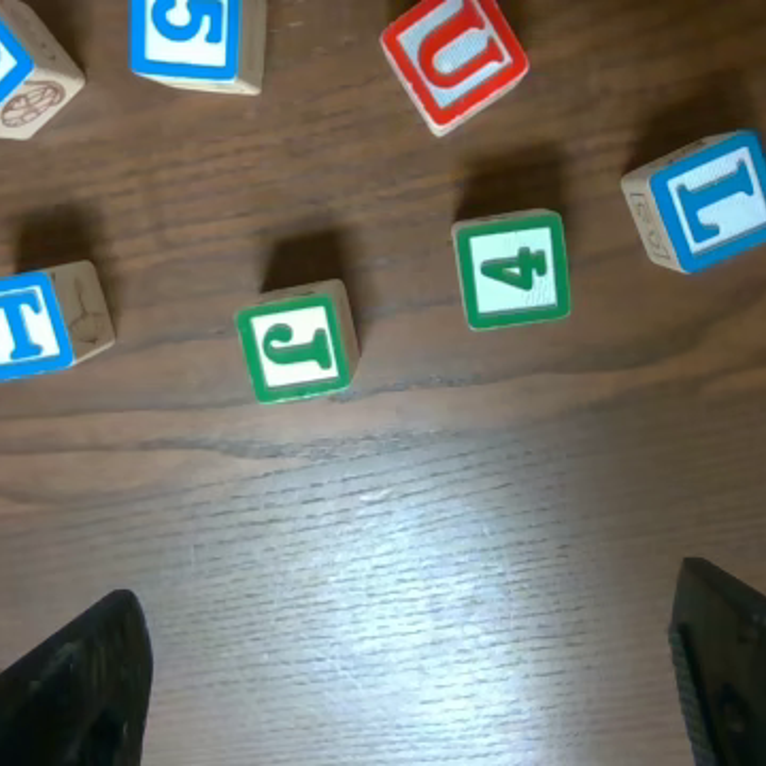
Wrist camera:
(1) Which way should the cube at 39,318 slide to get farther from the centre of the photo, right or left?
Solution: Left
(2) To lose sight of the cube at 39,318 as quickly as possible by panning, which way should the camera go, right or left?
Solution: Right
